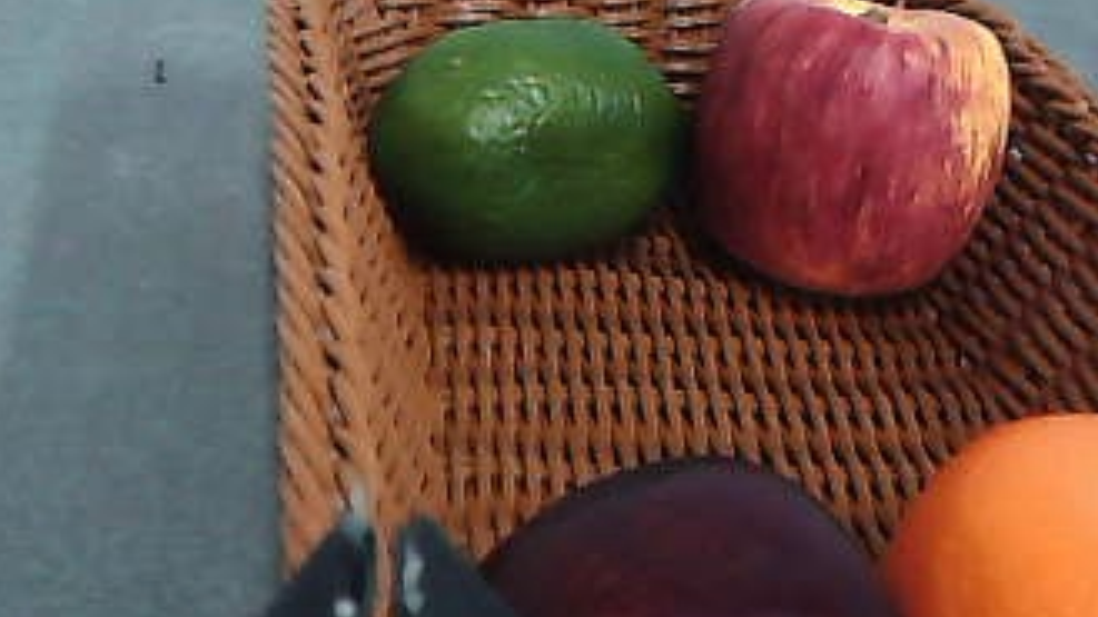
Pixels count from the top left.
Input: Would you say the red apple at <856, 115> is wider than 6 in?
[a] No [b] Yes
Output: a
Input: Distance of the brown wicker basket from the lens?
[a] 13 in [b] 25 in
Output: a
